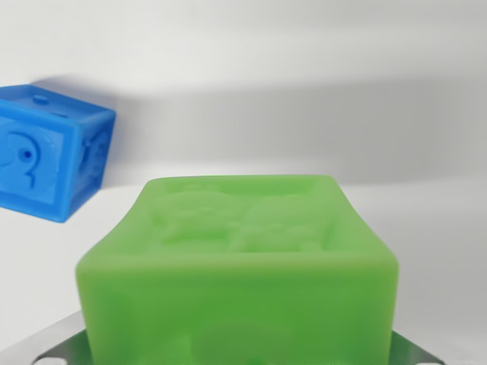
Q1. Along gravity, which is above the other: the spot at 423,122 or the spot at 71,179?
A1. spot at 71,179

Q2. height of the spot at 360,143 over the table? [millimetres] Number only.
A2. 0

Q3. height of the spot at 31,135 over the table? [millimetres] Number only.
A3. 49

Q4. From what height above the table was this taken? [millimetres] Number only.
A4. 232

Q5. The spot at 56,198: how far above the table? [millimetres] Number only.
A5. 51

